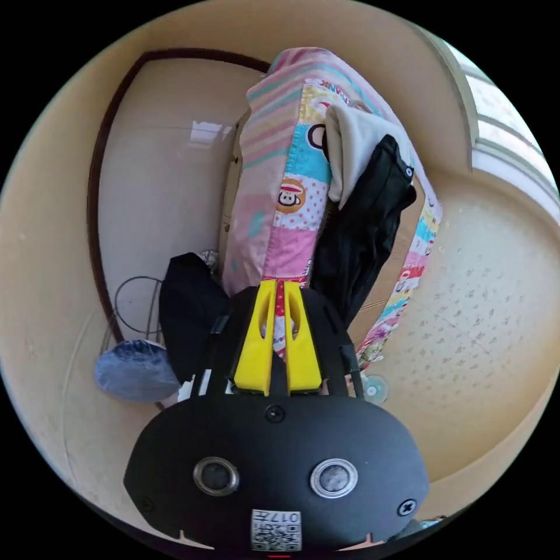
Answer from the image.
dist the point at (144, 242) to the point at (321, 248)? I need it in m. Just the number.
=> 0.869
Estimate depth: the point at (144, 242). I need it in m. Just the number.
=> 0.661
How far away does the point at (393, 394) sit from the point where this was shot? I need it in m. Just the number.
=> 1.457
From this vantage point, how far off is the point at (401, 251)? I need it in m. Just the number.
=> 0.781
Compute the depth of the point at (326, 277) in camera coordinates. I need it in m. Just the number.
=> 0.468
